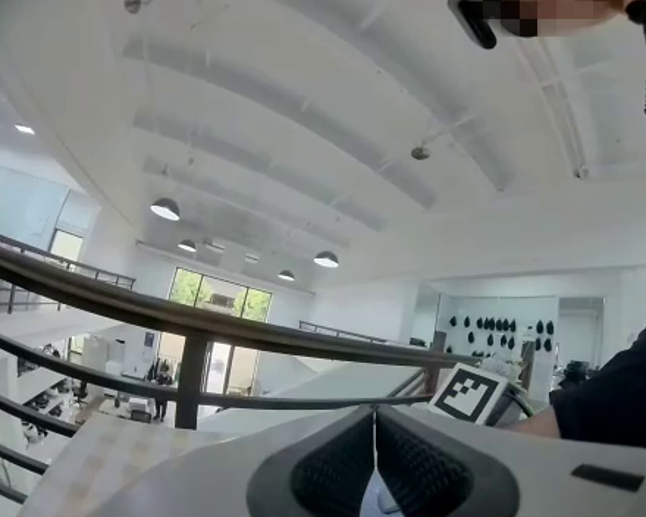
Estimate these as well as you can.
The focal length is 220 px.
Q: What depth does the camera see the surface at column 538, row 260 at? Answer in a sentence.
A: Judging by eye, the surface at column 538, row 260 is 1.99 m from the camera.
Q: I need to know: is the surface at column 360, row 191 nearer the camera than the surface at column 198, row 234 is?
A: yes
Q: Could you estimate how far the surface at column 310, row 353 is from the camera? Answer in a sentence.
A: Looking through the camera, the surface at column 310, row 353 is about 0.67 m away.
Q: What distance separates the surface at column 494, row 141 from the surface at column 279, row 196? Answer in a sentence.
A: distance from the surface at column 494, row 141 to the surface at column 279, row 196 is roughly 4.25 m
